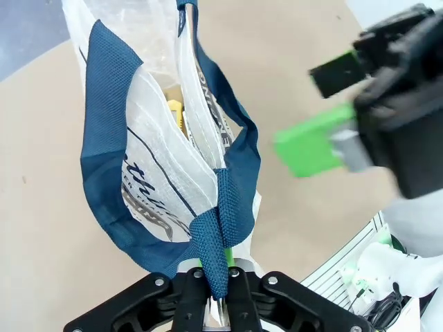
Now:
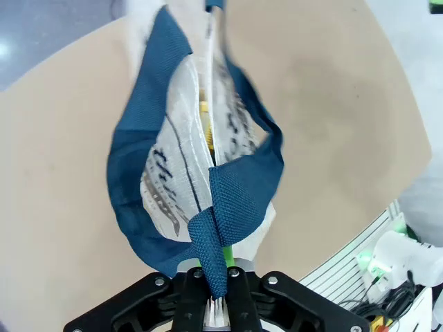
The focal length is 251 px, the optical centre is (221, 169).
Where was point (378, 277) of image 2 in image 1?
[364, 290]
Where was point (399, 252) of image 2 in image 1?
[385, 264]
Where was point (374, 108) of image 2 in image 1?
hidden
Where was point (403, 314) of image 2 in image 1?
[390, 325]
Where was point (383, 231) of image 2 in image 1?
[367, 243]
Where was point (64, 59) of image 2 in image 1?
[38, 67]
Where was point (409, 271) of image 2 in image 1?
[395, 283]
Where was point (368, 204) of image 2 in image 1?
[351, 217]
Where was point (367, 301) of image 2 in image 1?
[353, 313]
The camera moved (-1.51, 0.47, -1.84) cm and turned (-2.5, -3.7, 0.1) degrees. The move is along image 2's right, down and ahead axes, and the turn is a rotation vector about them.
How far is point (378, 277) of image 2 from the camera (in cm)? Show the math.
Same point in image 1: (364, 290)
Lens distortion: too large to triangulate
Estimated depth ≈ 61.5 cm
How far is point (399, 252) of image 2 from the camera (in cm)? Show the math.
Same point in image 1: (385, 264)
Lens distortion: too large to triangulate
Estimated depth ≈ 56.8 cm
